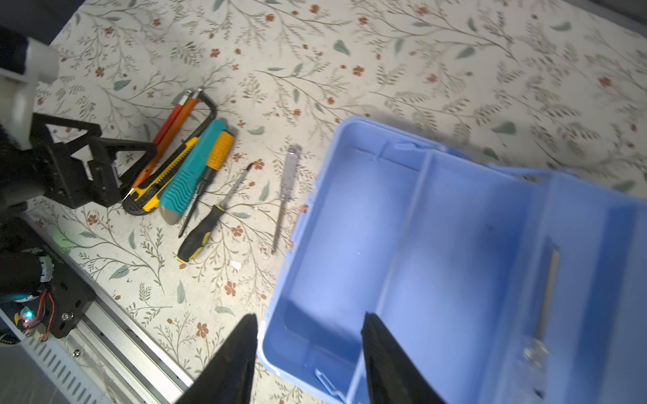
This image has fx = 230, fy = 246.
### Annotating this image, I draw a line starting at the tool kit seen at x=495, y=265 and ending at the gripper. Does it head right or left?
left

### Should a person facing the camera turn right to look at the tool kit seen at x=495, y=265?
no

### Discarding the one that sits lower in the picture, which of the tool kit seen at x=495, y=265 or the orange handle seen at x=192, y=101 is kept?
the orange handle

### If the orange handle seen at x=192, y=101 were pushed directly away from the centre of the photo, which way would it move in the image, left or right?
left

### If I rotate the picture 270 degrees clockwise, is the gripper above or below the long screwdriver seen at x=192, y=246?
above

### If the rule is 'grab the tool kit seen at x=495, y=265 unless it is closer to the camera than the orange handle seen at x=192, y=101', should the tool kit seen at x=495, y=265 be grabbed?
no

